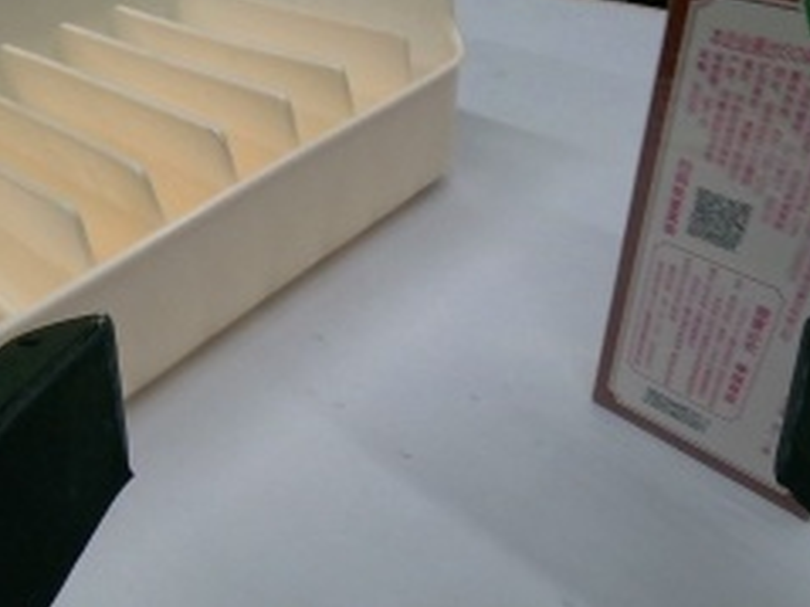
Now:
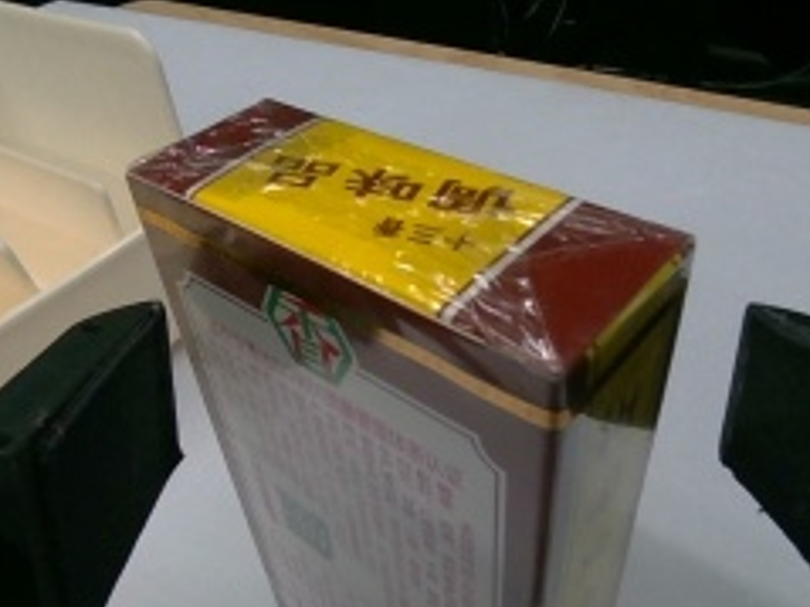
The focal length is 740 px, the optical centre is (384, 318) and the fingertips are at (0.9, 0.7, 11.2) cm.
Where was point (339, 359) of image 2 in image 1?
out of view
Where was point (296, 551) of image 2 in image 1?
[683, 257]
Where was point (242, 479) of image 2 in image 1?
[648, 198]
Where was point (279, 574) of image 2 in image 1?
[634, 299]
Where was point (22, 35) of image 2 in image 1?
out of view
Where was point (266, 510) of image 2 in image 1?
[663, 223]
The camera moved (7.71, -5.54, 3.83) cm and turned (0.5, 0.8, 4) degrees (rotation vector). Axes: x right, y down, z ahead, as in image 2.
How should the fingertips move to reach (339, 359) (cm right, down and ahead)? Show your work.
Match in image 1: out of view, so can't triangulate
Depth by eye ~ 7.8 cm
Right of the camera = (x - centre x) * depth / focal length = (339 - 384) * 7.8 / 740 = -0.5 cm
Down from the camera = (y - centre y) * depth / focal length = (359 - 318) * 7.8 / 740 = 0.4 cm
Offset = (right, down, depth) - fingertips = (-0.5, 0.4, 7.8) - (0.9, 0.7, 11.2) = (-1.4, -0.3, -3.4) cm
Would the fingertips close on that exact spot? maybe
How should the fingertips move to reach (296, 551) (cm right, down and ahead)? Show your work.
Match in image 1: (683, 257)
Lens distortion: small
Without the rotation = (683, 257) rotated by (-0.5, -0.8, -4) degrees = (666, 244)
Parallax in x = 666 - 296 = 370 px
Pixels from centre = 666 - 384 = 282 px
Depth = (focal length * move right - pixels from centre * move ahead) / parallax = (740 * 7.71 - 282 * 3.83) / 370 = (5705.4 - 1080.06) / 370 = 4625.34 / 370 = 12.5 cm
Right of the camera = (x - centre x) * depth / focal length = (296 - 384) * 12.5 / 740 = -1.5 cm
Down from the camera = (y - centre y) * depth / focal length = (551 - 318) * 12.5 / 740 = 3.9 cm
Offset = (right, down, depth) - fingertips = (-1.5, 3.9, 12.5) - (0.9, 0.7, 11.2) = (-2.4, 3.2, 1.3) cm
Would the fingertips close on that exact spot? no
